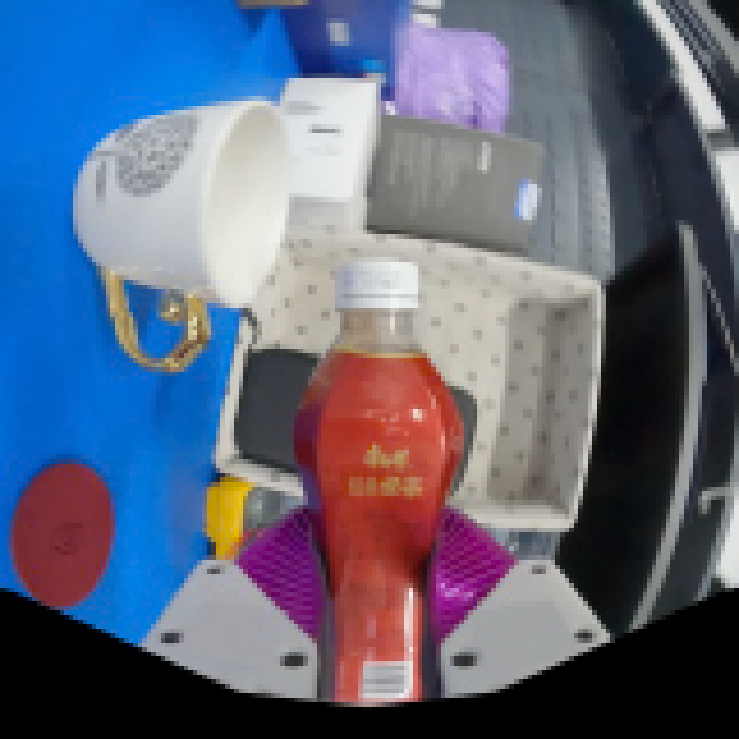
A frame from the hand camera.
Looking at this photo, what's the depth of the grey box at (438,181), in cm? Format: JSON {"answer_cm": 42.9}
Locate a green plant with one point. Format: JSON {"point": null}
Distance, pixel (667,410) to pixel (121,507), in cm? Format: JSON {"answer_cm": 51.0}
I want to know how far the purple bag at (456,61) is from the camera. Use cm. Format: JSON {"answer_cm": 43.4}
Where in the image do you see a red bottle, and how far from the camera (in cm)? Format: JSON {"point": [378, 475], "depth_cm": 10.0}
